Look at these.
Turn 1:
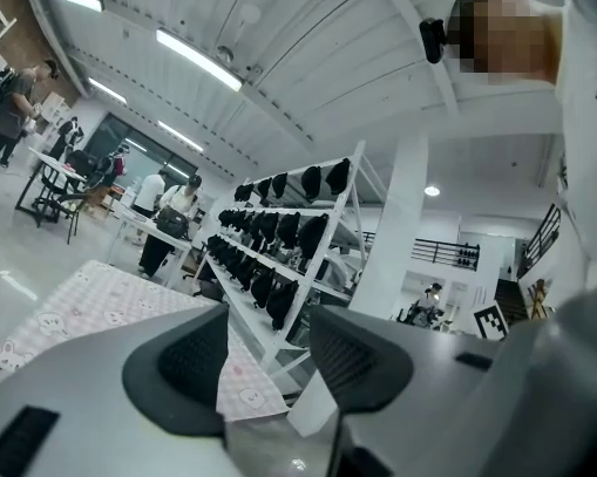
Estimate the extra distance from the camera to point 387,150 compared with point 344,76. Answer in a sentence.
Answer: From the camera, point 387,150 is more distant than point 344,76 by 0.83 m.
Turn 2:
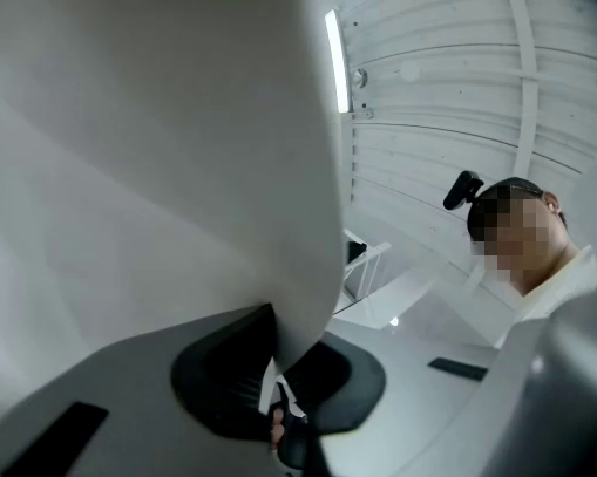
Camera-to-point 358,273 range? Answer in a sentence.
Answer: From the viewpoint of this photo, point 358,273 is 1.42 m away.
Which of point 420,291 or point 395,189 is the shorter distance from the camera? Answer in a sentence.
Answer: Out of point 420,291 and point 395,189, closest to the camera is point 420,291.
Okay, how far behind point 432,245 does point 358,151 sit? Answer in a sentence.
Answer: How much farther point 358,151 is than point 432,245 from the camera: 0.50 m.
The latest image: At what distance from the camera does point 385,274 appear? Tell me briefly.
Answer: Judging by eye, point 385,274 is 2.77 m from the camera.
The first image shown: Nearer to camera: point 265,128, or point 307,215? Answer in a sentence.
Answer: Between point 265,128 and point 307,215, the lens is nearest to point 307,215.
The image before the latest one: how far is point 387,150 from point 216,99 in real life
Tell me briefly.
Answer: The 3D distance between point 216,99 and point 387,150 comes to 2.97 m.
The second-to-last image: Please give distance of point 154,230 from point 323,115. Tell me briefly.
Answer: Point 154,230 and point 323,115 sit about 2.55 m from each other.
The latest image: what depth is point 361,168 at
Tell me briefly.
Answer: From the lens, point 361,168 is about 2.46 m away.
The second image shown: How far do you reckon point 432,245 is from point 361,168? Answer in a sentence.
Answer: The direct distance between point 432,245 and point 361,168 works out to 1.40 m.
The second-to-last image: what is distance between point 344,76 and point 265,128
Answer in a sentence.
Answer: A string stretched from point 344,76 to point 265,128 would measure 1.78 m.
